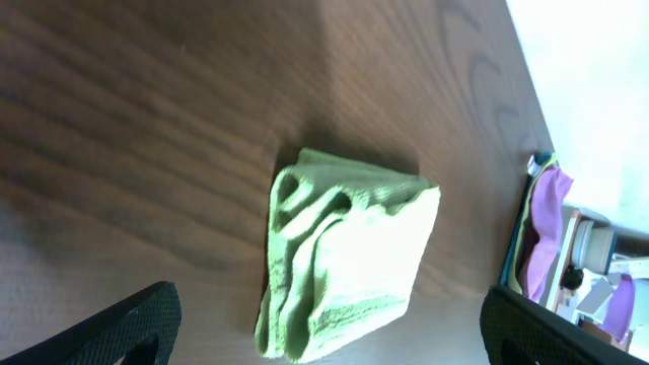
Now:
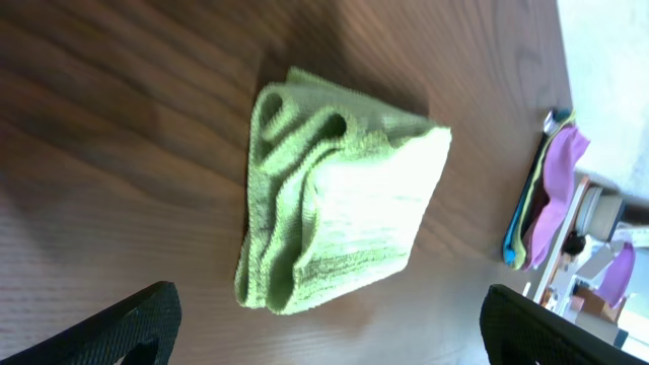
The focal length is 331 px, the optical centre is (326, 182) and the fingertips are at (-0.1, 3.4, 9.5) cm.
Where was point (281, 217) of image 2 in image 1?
[296, 275]
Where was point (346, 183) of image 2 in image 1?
[350, 242]
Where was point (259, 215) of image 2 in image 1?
[276, 274]
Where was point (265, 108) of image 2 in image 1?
[283, 186]
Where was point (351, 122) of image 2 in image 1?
[355, 199]
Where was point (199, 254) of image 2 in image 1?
[225, 311]
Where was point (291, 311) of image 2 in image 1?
[307, 360]
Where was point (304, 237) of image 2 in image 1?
[316, 292]
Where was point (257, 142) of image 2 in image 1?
[275, 212]
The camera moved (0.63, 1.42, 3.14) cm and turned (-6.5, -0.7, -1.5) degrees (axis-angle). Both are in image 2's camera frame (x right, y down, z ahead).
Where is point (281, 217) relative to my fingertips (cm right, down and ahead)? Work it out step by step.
Match in image 1: (296, 275)
Lens distortion: small
With the camera's turn undone = (296, 275) rotated by (6.5, 0.7, 1.5) degrees = (299, 235)
Disparity in x = 299 − 281 = 18 px
Pixels from centre = 299 − 326 = -27 px
Depth = (focal length × move right − pixels from centre × move ahead) / disparity = (331 × 0.63 − (-27) × 3.14) / 18 = (208.53 − (-84.78)) / 18 = 293.31 / 18 = 16.3 cm
Right of the camera = (x − centre x) × depth / focal length = (281 − 326) × 16.3 / 331 = -2.2 cm
Down from the camera = (y − centre y) × depth / focal length = (217 − 182) × 16.3 / 331 = 1.7 cm
From the fingertips = (right, down, depth) − fingertips = (-2.2, 1.7, 16.3) − (-0.1, 3.4, 9.5) = (-2.1, -1.7, 6.8) cm
Between the fingers? no
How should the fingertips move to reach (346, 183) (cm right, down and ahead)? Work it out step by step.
Match in image 1: (350, 242)
Lens distortion: small
With the camera's turn undone = (350, 242) rotated by (6.5, 0.7, 1.5) degrees = (353, 205)
Disparity in y = 205 − 183 = 22 px
Pixels from centre = 205 − 182 = 23 px
Depth = (focal length × move down − pixels from centre × move ahead) / disparity = (331 × 1.42 − 23 × 3.14) / 22 = (470.02 − 72.22) / 22 = 397.8 / 22 = 18.1 cm
Right of the camera = (x − centre x) × depth / focal length = (346 − 326) × 18.1 / 331 = 1.1 cm
Down from the camera = (y − centre y) × depth / focal length = (183 − 182) × 18.1 / 331 = 0.1 cm
From the fingertips = (right, down, depth) − fingertips = (1.1, 0.1, 18.1) − (-0.1, 3.4, 9.5) = (1.2, -3.3, 8.6) cm
Between the fingers? no
